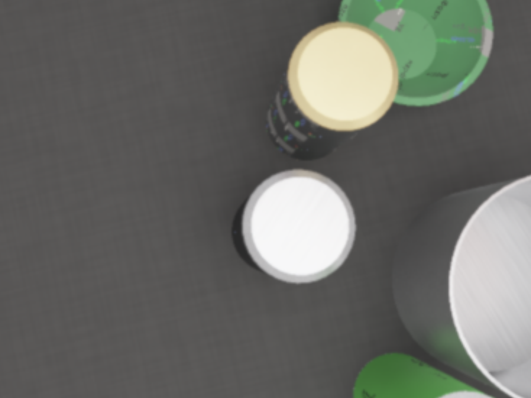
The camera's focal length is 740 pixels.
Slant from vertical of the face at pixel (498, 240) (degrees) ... 90
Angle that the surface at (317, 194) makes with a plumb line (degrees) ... 90
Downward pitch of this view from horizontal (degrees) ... 84
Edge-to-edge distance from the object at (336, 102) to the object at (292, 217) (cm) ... 2.3
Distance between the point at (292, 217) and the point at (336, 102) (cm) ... 5.9
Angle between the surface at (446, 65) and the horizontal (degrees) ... 57
